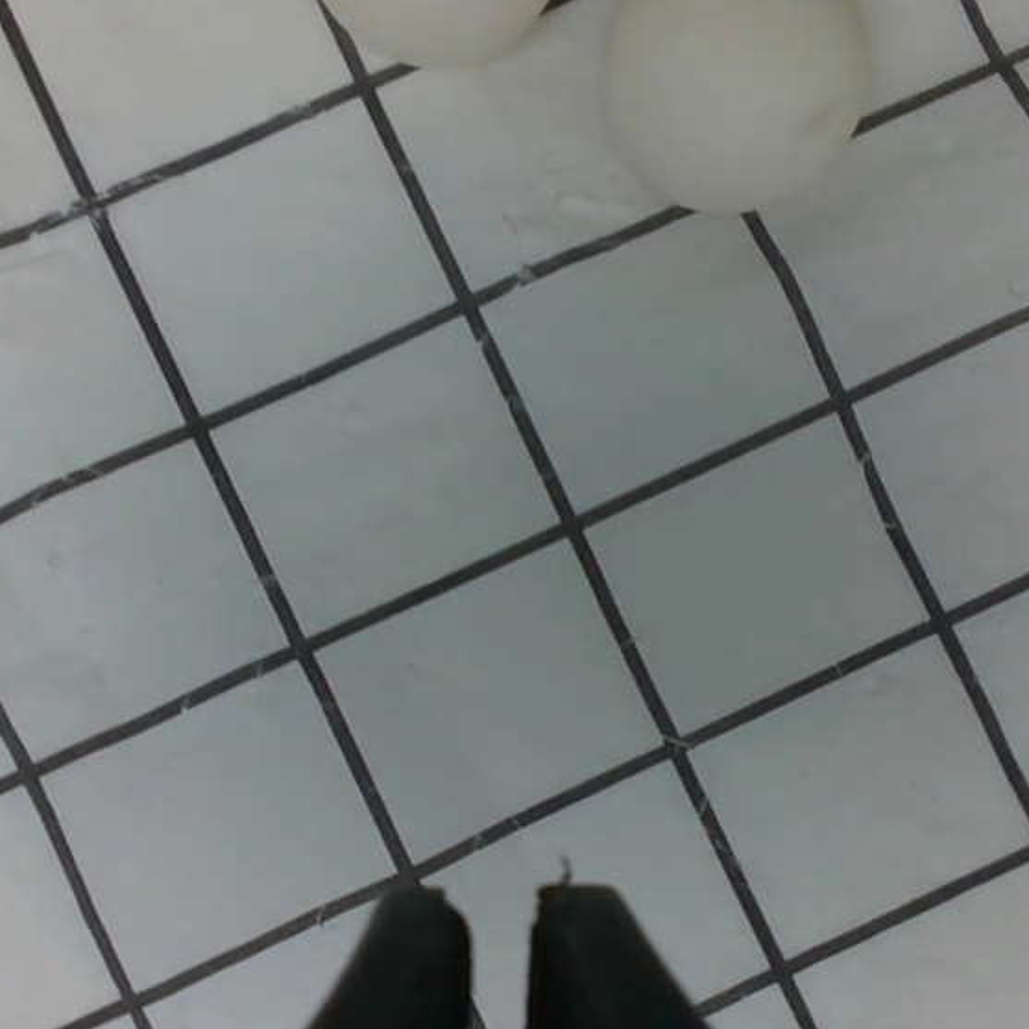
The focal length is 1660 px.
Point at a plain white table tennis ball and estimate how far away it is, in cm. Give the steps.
Position in the image: (732, 45)
Endpoints: (605, 70), (867, 70)
Span in the image = 867 - 605 = 262 px
Real span ≈ 3.8 cm
Distance from the camera = focal length * real span / span in the image = 1660 * 3.8 / 262 = 24.1 cm
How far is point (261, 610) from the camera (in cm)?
26.2
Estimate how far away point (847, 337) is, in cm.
26.7
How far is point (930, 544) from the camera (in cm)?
26.7
